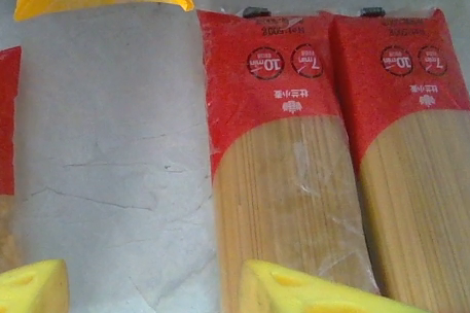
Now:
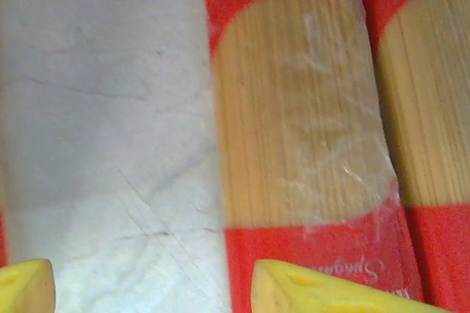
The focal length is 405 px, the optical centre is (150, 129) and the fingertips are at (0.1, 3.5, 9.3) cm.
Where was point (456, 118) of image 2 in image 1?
[431, 237]
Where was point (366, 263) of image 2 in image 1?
out of view
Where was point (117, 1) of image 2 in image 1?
[131, 119]
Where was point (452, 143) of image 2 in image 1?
[428, 261]
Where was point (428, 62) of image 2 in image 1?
[404, 184]
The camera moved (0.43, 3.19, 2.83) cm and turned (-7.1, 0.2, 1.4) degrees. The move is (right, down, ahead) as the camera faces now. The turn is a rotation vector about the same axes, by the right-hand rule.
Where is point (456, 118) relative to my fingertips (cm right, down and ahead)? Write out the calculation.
In image 1: (431, 237)
Lens distortion: small
Without the rotation = (431, 237) rotated by (7.1, -0.2, -1.4) degrees = (424, 178)
Parallax in y = 178 - 118 = 60 px
Pixels from centre = 178 - 129 = 49 px
Depth = (focal length * move down - pixels from centre * move ahead) / parallax = (405 * 3.19 - 49 * 2.83) / 60 = (1291.95 - 138.67) / 60 = 1153.28 / 60 = 19.2 cm
Right of the camera ~ 14.7 cm
Down from the camera ~ -0.5 cm
From the fingertips = (right, down, depth) - fingertips = (14.7, -0.5, 19.2) - (0.1, 3.5, 9.3) = (14.6, -4.0, 9.9) cm
Between the fingers? no
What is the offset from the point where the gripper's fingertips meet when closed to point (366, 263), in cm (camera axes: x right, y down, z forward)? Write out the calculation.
In image 1: out of view, so can't triangulate
Depth by eye ~ 17.0 cm
Right of the camera ~ 9.2 cm
Down from the camera ~ 5.7 cm
From the fingertips = (right, down, depth) - fingertips = (9.2, 5.7, 17.0) - (0.1, 3.5, 9.3) = (9.1, 2.2, 7.7) cm
Between the fingers? no
